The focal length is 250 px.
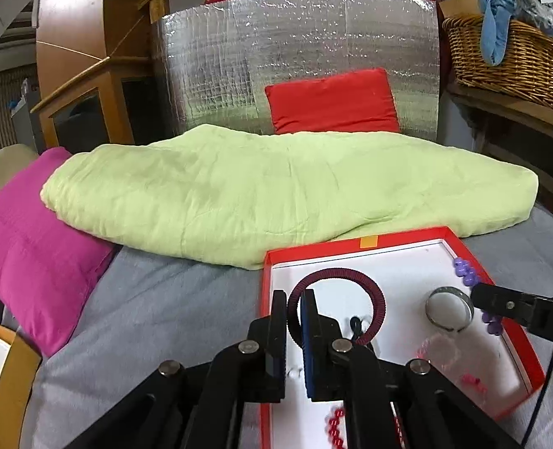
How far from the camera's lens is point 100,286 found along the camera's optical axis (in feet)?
1.08

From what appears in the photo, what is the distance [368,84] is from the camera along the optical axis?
680 millimetres

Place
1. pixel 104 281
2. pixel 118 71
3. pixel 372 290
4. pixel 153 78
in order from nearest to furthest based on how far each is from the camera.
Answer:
pixel 372 290 → pixel 104 281 → pixel 118 71 → pixel 153 78

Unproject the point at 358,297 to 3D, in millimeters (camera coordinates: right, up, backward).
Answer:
(92, -83, -269)

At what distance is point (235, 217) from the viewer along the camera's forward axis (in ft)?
1.03

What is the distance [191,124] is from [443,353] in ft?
3.15

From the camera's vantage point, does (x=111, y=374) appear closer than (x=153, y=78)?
Yes

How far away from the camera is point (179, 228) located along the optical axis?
0.998 ft

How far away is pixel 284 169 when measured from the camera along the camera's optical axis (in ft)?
1.25

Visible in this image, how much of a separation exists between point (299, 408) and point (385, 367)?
153 millimetres

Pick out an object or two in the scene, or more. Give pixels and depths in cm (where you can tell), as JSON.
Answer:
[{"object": "magenta cushion", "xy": [29, 246]}, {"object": "dark maroon cord bracelet", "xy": [376, 300]}, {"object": "red bead bracelet", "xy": [337, 432]}, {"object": "silver foil panel", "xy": [289, 52], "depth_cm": 69.1}, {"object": "white floor", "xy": [413, 275], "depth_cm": 27.7}, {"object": "wicker basket", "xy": [513, 56]}]

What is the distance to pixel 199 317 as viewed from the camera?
0.915 feet

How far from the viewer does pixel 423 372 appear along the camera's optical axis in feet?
0.19

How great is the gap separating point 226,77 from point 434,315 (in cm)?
86.9

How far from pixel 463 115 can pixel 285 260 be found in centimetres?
97.6

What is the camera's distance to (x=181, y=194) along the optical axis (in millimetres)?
322

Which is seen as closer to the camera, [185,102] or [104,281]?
[104,281]

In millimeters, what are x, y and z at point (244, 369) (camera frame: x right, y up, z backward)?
(-11, -45, -70)
